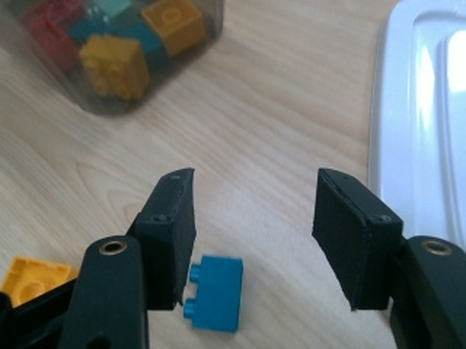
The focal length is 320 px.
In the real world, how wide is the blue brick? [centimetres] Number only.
2.0
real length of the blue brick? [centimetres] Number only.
3.0
